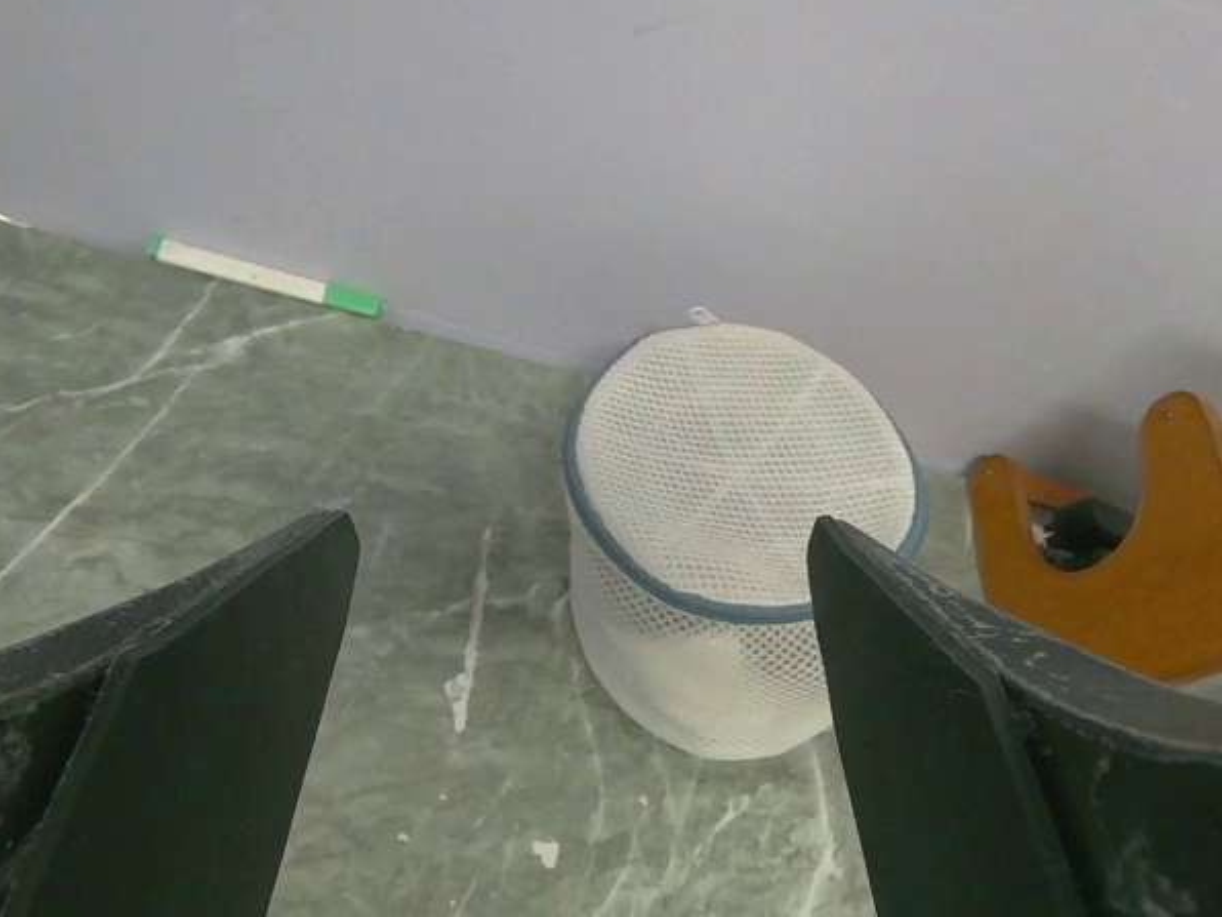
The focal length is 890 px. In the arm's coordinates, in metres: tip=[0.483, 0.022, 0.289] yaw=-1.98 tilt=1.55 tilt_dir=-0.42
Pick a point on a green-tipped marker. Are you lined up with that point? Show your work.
Green-tipped marker: pixel (265, 275)
Going straight down, the gripper lands at: (347, 862)
Error right in the picture ≈ -0.102 m
Error up in the picture ≈ 0.286 m
Picture right, in the arm's axes = (cos(yaw), sin(yaw)) = (cos(-1.98), sin(-1.98)) = (-0.398, -0.917)
Picture up, in the arm's axes = (-sin(yaw), cos(yaw)) = (0.917, -0.398)
Move = error right · picture right + error up · picture up = -0.102 · (-0.398, -0.917) + 0.286 · (0.917, -0.398) = (0.303, -0.020) m
Target = tip + move = (0.483, 0.022) + (0.303, -0.020) = (0.786, 0.002) m
Distance to move = √(0.303² + (-0.020)²) = 0.304 m
Lined up (within 0.02 m)? 0.304 ≥ 0.02, so no
